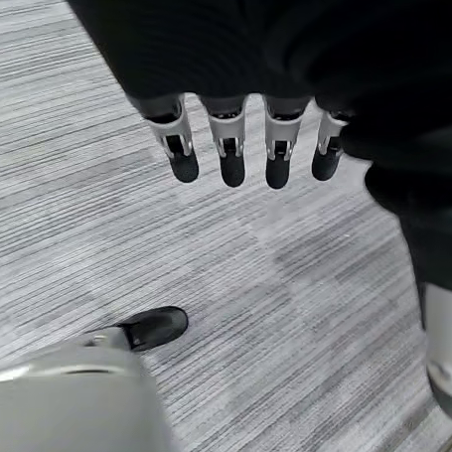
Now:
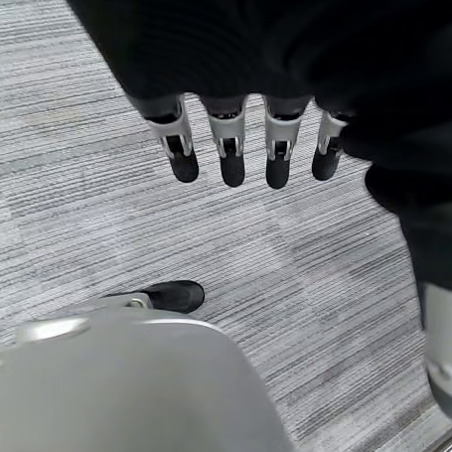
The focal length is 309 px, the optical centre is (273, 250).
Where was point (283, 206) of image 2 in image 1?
[258, 218]
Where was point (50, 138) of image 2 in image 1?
[11, 180]
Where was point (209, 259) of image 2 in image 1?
[189, 282]
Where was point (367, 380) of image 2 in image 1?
[368, 385]
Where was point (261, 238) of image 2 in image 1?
[241, 254]
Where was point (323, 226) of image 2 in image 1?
[302, 234]
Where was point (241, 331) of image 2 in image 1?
[232, 351]
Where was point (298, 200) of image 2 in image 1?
[273, 210]
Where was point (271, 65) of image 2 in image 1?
on the gripper
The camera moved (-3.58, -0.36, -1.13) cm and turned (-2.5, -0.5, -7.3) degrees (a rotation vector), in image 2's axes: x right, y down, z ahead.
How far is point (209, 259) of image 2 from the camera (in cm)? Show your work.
Same point in image 1: (189, 282)
Lens distortion: small
Without the rotation = (189, 282) rotated by (2.5, 0.5, 7.3) degrees = (190, 258)
Parallax in x = 190 - 209 = -19 px
Pixels from centre = 190 - 273 = -83 px
Depth = (focal length × move right - pixels from centre × move ahead) / parallax = (309 × (-3.58) - (-83) × (-1.13)) / (-19) = (-1106.22 - 93.79) / (-19) = -1200.01 / (-19) = 63.2 cm
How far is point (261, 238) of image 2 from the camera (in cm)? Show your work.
Same point in image 1: (241, 254)
Lens distortion: small
Without the rotation = (241, 254) rotated by (2.5, 0.5, 7.3) degrees = (244, 237)
Parallax in x = 244 - 261 = -17 px
Pixels from centre = 244 - 273 = -29 px
Depth = (focal length × move right - pixels from centre × move ahead) / parallax = (309 × (-3.58) - (-29) × (-1.13)) / (-17) = (-1106.22 - 32.77) / (-17) = -1138.99 / (-17) = 67.0 cm
